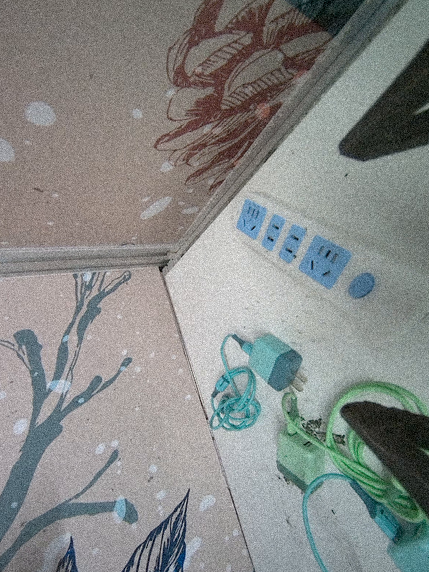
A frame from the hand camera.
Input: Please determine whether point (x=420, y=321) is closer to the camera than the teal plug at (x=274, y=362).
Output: Yes
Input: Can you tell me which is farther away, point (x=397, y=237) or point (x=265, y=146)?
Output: Point (x=265, y=146)
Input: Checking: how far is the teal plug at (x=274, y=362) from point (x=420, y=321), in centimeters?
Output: 12.7 centimetres
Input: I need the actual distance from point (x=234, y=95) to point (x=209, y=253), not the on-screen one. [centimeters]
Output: 19.6 centimetres
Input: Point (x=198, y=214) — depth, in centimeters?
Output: 46.2 centimetres
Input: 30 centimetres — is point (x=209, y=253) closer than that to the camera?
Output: No
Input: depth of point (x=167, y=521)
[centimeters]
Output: 39.4 centimetres
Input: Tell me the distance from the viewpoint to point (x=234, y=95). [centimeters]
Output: 26.7 centimetres
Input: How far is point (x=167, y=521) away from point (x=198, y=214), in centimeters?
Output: 51.2 centimetres
